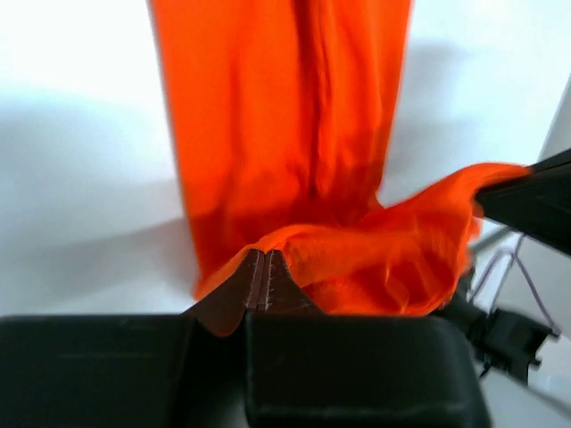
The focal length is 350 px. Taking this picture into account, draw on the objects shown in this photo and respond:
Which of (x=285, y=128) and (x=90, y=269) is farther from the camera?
(x=285, y=128)

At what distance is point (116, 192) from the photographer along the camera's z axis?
17.8 cm

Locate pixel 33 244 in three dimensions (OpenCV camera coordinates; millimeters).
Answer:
(-116, 13, 164)

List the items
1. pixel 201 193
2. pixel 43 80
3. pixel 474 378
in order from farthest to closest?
pixel 201 193
pixel 43 80
pixel 474 378

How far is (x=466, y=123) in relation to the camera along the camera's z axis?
1.236ft

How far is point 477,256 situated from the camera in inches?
23.02

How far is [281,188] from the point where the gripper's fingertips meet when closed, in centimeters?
10.1

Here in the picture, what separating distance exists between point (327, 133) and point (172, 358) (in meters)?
0.23

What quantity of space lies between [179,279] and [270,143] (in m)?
0.11

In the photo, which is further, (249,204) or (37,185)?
(249,204)

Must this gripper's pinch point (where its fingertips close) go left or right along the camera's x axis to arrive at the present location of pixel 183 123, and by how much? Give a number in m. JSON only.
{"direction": "left", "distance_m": 0.045}

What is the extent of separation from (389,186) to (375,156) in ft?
0.17

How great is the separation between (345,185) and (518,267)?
2.094 ft

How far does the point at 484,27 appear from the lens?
0.32 meters

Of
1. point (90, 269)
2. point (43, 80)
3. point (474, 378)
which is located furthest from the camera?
point (90, 269)

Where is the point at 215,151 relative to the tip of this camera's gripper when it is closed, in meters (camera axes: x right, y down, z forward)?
(-0.032, -0.055, 0.055)

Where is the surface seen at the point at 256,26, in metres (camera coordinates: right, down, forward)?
(-0.012, -0.104, 0.189)

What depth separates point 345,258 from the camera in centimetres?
19.0

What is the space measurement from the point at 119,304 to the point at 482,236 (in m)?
0.55

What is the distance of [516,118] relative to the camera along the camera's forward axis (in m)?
0.45

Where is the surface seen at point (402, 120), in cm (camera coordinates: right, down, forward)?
(10.8, -8.4, 30.3)

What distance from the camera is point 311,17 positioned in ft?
0.67

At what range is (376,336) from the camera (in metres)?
0.03

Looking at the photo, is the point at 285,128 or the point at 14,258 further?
the point at 285,128

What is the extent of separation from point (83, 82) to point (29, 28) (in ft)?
0.08

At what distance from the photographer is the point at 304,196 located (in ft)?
0.86

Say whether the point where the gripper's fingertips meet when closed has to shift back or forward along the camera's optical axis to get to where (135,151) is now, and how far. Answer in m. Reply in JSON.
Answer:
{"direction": "forward", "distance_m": 0.026}
